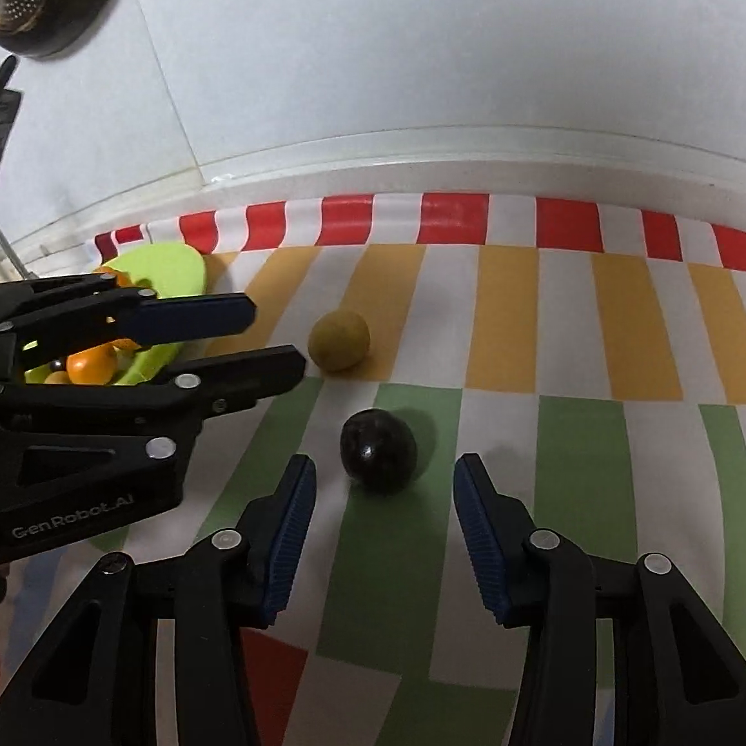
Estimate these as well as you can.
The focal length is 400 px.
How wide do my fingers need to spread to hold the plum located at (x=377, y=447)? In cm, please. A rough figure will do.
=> I'd put it at 3 centimeters.
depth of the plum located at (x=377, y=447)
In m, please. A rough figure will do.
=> About 0.13 meters.
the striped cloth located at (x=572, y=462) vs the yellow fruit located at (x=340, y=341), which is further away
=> the yellow fruit
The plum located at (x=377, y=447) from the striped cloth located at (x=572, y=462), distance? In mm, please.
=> About 74 millimeters apart.
